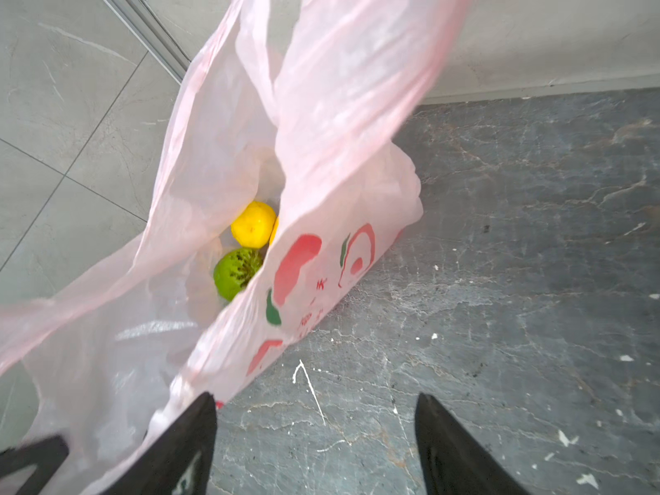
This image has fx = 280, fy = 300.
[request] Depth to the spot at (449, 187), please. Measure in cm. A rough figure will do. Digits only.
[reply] 34
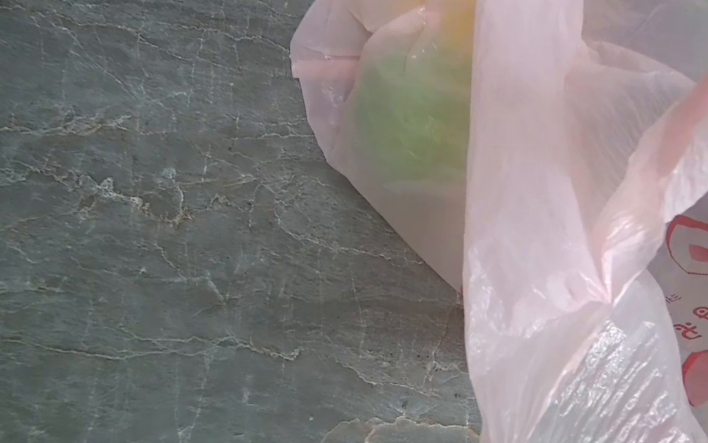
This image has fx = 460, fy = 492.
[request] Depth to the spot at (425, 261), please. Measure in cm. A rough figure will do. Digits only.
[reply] 26
